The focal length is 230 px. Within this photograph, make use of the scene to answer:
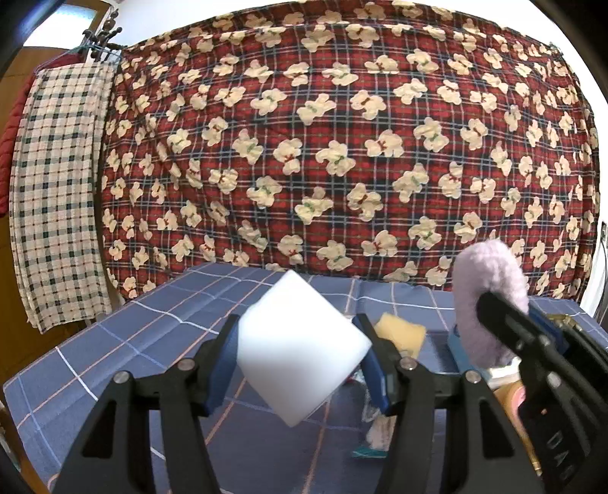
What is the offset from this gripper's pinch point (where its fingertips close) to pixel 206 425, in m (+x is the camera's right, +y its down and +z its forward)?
(-0.080, 0.110, 0.024)

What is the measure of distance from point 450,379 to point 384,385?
0.027 metres

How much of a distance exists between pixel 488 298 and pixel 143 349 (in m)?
0.339

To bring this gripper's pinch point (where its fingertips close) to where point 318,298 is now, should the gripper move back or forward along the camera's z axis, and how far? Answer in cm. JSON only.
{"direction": "back", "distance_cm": 2.5}

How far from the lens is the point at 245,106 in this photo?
41.9 centimetres

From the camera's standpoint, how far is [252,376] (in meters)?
0.094

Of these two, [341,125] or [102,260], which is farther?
[102,260]

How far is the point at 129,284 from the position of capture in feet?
2.117

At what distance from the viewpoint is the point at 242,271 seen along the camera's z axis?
52.6 cm

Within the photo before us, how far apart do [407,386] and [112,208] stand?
875 mm

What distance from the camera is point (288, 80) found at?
39.6cm

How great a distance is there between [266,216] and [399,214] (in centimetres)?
27.6

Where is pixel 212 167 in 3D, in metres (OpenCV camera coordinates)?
(-0.193, -0.211, 0.475)

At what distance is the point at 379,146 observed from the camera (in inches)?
15.24

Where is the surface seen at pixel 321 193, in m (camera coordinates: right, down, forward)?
(0.048, -0.130, 0.445)

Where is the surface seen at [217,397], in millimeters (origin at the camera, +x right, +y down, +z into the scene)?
(-29, 50, 71)

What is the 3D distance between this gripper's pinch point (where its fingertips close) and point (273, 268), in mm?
423

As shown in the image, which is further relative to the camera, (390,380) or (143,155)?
(143,155)

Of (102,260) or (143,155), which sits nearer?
(143,155)

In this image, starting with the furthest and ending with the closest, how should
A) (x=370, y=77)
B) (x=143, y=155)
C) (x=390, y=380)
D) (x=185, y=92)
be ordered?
(x=143, y=155) → (x=185, y=92) → (x=370, y=77) → (x=390, y=380)

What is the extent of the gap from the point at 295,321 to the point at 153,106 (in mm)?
716

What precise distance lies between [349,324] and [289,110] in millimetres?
454

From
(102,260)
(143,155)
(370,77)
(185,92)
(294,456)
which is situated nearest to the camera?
(294,456)

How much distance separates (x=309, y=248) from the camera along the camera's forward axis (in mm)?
495

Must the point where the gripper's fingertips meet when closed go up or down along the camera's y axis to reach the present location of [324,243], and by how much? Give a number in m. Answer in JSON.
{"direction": "up", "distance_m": 0.070}

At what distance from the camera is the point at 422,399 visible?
0.055m

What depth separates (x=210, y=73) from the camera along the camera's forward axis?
0.420m
